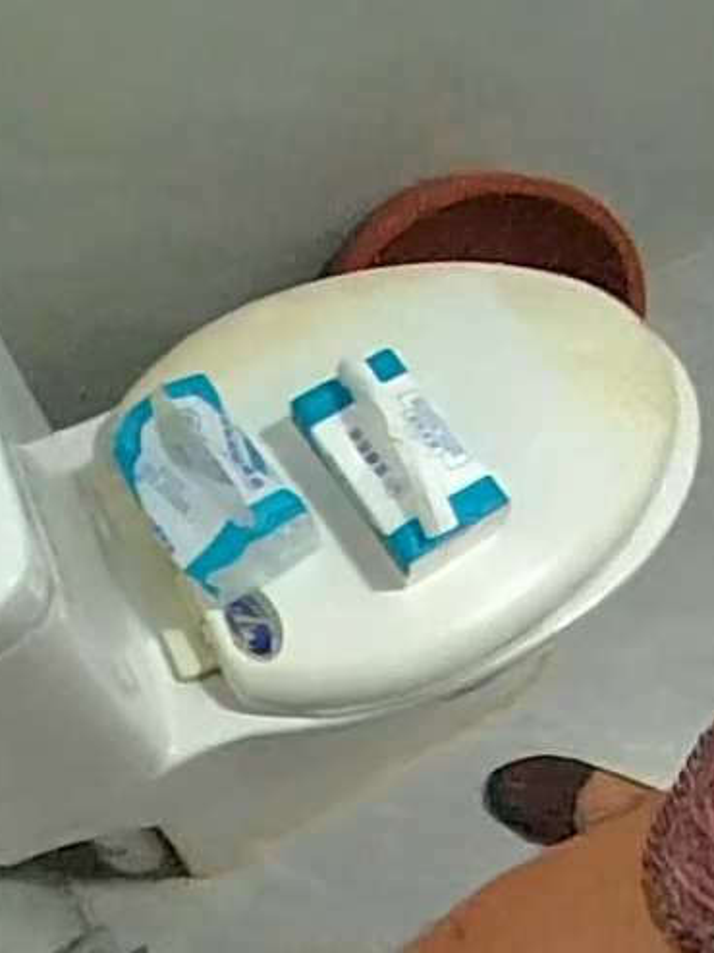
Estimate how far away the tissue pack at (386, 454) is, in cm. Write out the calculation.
Edges: (340, 368), (461, 554)
Physical size ≈ 16.3 cm
Size in pixels = √((461 - 340)² + (554 - 368)²) = 222 px
Focal length ≈ 1160 px
Distance from the camera = focal length × physical size / size in pixels = 1160 × 16.3 / 222 = 85.2 cm
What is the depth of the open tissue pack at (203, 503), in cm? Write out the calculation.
Edges: (143, 397), (274, 579)
Physical size ≈ 16.1 cm
Size in pixels = √((274 - 143)² + (579 - 397)²) = 224 px
Distance from the camera = focal length × physical size / size in pixels = 1160 × 16.1 / 224 = 83.4 cm
